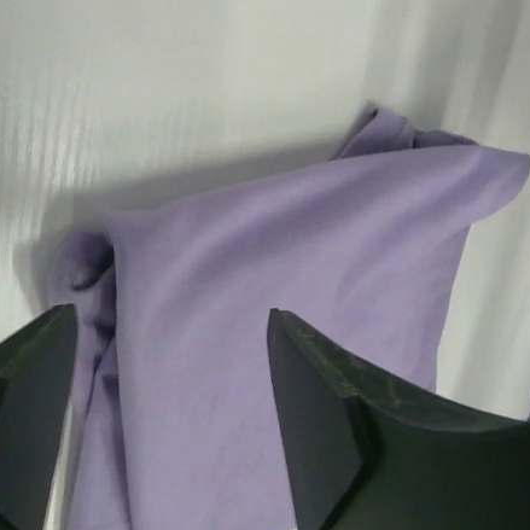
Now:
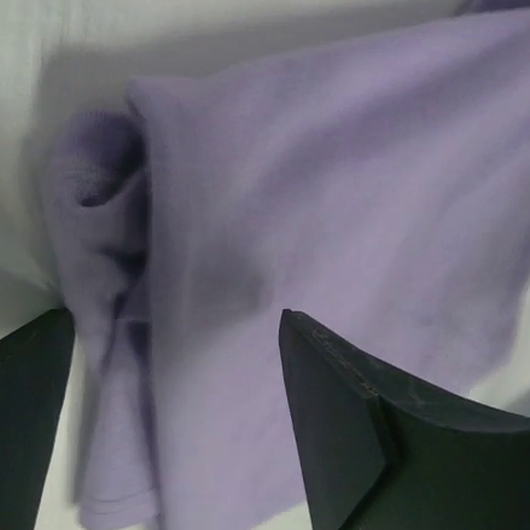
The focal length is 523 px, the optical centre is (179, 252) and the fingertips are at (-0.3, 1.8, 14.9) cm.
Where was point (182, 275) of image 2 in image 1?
[137, 345]
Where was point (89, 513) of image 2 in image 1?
out of view
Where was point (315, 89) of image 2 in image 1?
[229, 211]
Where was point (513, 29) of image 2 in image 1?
[365, 169]
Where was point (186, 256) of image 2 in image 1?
[139, 330]
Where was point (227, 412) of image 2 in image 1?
[184, 453]
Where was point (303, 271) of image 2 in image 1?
[229, 337]
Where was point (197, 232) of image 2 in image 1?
[146, 312]
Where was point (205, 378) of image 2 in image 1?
[164, 421]
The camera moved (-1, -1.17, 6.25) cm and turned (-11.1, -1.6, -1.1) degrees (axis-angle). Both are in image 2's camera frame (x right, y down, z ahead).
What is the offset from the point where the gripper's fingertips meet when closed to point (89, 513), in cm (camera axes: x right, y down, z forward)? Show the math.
In image 1: out of view, so can't triangulate
Estimated depth ≈ 19.2 cm
Right of the camera = (x - centre x) · depth / focal length = (89 - 179) · 19.2 / 523 = -3.3 cm
Down from the camera = (y - centre y) · depth / focal length = (513 - 252) · 19.2 / 523 = 9.6 cm
From the fingertips = (right, down, depth) - fingertips = (-3.3, 9.6, 19.2) - (-0.3, 1.8, 14.9) = (-3.0, 7.8, 4.3) cm
Between the fingers? no
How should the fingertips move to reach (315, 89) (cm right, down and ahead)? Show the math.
In image 1: (229, 211)
Lens distortion: small
With the camera's turn undone = (229, 211) rotated by (11.1, 1.6, 1.1) degrees = (248, 107)
Parallax in x = 248 - 315 = -67 px
Pixels from centre = 248 - 179 = 69 px
Depth = (focal length · move right - pixels from centre · move ahead) / parallax = (523 · (-1) - 69 · 6.25) / (-67) = (-523 - 431.25) / (-67) = -954.25 / (-67) = 14.2 cm
Right of the camera = (x - centre x) · depth / focal length = (315 - 179) · 14.2 / 523 = 3.7 cm
Down from the camera = (y - centre y) · depth / focal length = (89 - 252) · 14.2 / 523 = -4.4 cm
From the fingertips = (right, down, depth) - fingertips = (3.7, -4.4, 14.2) - (-0.3, 1.8, 14.9) = (4.0, -6.2, -0.7) cm
Between the fingers? no
